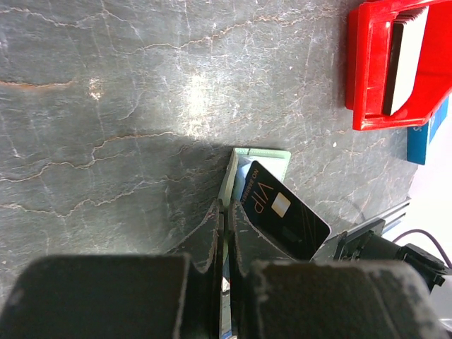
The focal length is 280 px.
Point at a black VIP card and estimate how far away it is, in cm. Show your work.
Pixel: (272, 207)
Edges: (245, 183), (318, 249)
Apparent span = sqrt((318 - 245)**2 + (249 - 183)**2) = 98 px
Physical span ~ 5.3 cm
Distance = focal length * physical span / apparent span = 280 * 5.3 / 98 = 15.1 cm
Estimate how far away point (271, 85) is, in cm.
22.4
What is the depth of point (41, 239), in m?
0.14
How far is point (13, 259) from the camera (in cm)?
13.9
